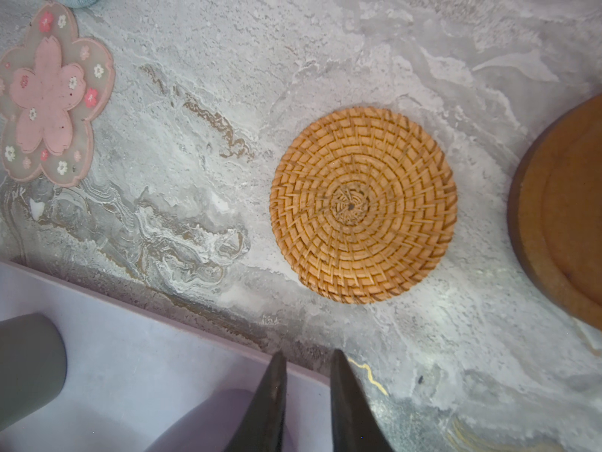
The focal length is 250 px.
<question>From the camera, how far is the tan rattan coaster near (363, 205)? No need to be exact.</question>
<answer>I'd estimate 0.15 meters.</answer>
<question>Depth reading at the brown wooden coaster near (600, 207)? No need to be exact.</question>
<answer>It's roughly 0.11 meters from the lens.</answer>
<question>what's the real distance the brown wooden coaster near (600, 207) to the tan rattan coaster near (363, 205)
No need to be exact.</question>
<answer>My estimate is 0.11 meters.</answer>
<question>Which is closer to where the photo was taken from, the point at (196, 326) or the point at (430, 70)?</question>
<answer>It looks like the point at (430, 70) is nearer.</answer>
